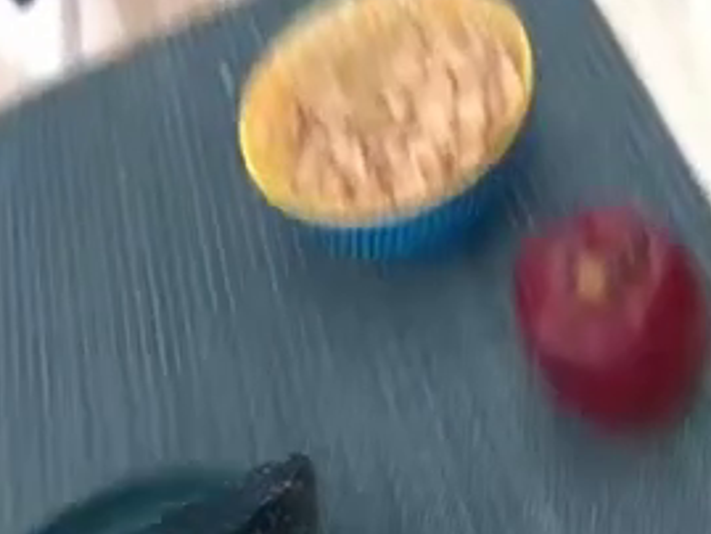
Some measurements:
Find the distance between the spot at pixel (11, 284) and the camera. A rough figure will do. Estimated at 18 inches.
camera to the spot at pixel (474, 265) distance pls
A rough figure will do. The camera is 14 inches from the spot at pixel (474, 265).
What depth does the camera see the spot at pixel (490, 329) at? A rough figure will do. Roughly 13 inches from the viewpoint.
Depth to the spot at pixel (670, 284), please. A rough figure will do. Roughly 9 inches.
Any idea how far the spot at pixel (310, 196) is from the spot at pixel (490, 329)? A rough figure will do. It comes to 4 inches.
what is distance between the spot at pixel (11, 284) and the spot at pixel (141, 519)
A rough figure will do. Around 7 inches, point to point.
